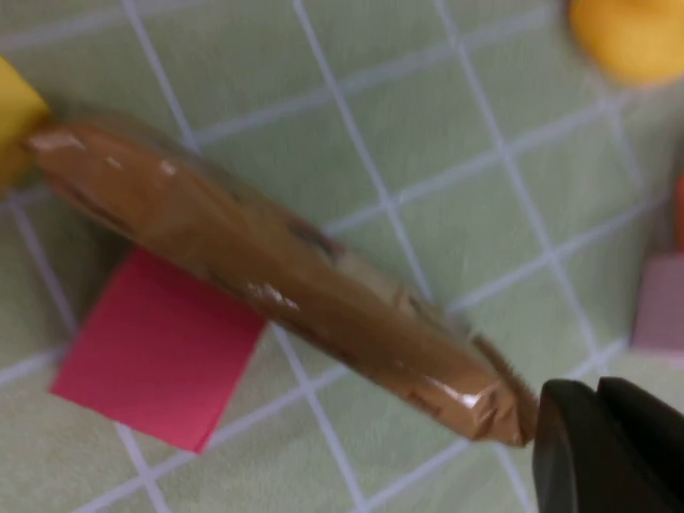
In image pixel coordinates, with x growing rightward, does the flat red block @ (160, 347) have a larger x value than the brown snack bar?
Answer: No
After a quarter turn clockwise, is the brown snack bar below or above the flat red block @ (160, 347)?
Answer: Below
